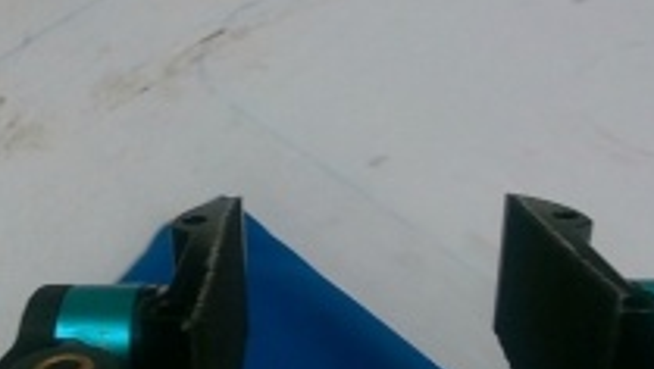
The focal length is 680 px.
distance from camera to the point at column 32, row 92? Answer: About 24.0 cm from the camera.
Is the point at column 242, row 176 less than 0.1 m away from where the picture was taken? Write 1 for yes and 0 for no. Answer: 0
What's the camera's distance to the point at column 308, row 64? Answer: 23.5 cm or so.
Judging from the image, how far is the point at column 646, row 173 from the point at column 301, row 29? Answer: Just about 12.4 cm.
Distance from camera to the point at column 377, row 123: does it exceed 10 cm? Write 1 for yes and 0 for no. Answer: 1
